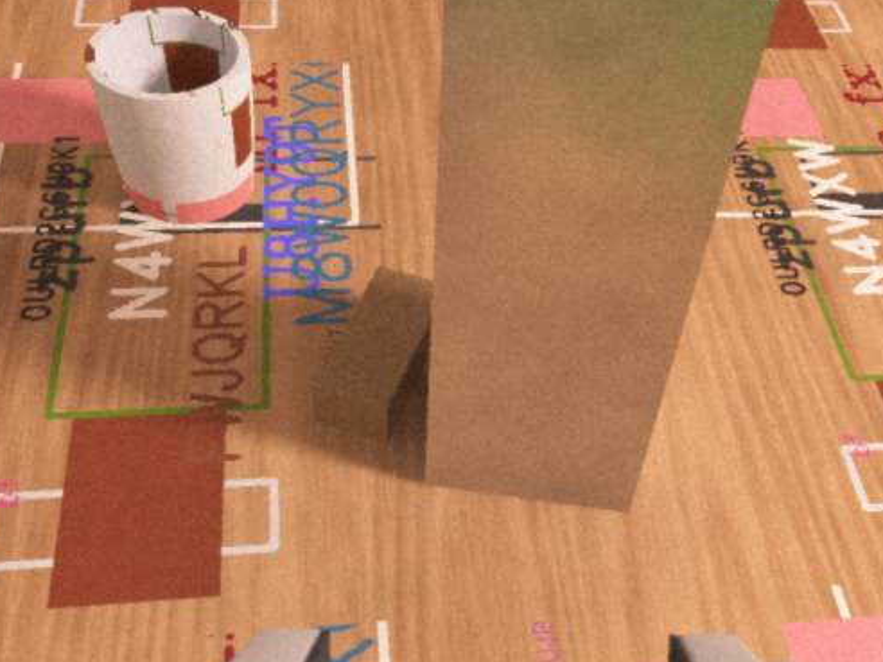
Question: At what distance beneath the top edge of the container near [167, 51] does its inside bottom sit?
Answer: 6.3 cm

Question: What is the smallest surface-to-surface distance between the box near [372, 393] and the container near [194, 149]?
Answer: 8.1 cm

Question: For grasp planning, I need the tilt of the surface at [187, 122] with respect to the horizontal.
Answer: 88 deg

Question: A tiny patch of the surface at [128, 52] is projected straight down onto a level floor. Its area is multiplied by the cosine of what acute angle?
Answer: 88 deg

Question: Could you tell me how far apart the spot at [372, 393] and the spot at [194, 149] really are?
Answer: 13.3 cm

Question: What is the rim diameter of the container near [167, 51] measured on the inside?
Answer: 5.5 cm

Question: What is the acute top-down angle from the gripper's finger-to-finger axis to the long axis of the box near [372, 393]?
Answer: 73 deg

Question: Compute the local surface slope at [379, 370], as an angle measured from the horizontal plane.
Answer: 0 deg

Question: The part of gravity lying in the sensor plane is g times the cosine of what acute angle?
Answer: 47 deg

